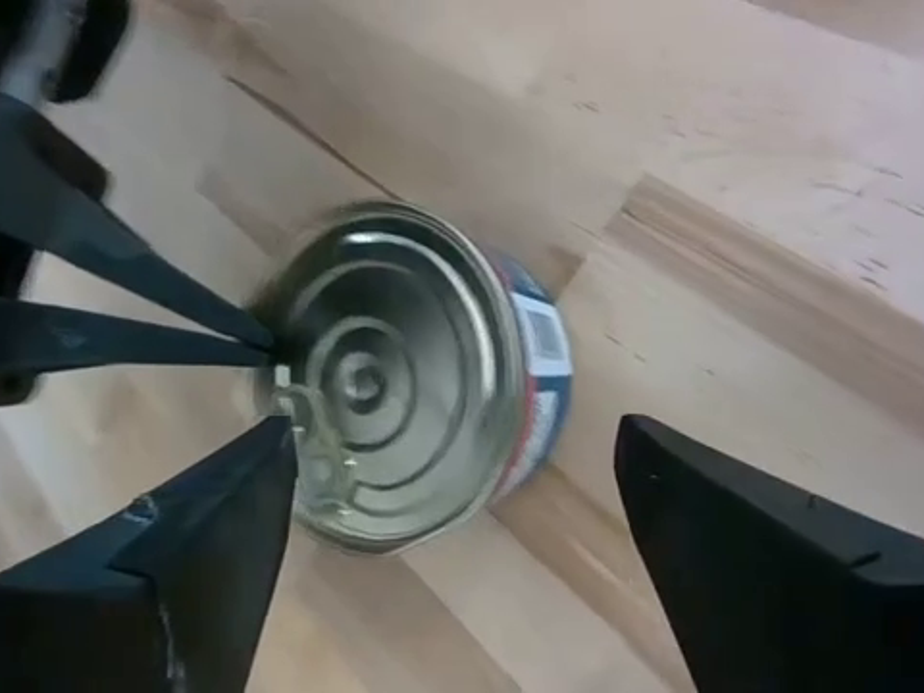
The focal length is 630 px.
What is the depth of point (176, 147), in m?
0.262
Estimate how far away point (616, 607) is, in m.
0.157
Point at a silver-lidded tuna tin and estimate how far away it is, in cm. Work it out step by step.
Position in the image: (420, 382)
Opposite edges: (361, 202), (460, 520)
Apparent size = √((460 - 361)² + (520 - 202)²) = 333 px
Physical size ≈ 7.9 cm
Distance from the camera = focal length · physical size / apparent size = 630 · 7.9 / 333 = 14.9 cm
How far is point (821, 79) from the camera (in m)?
0.137
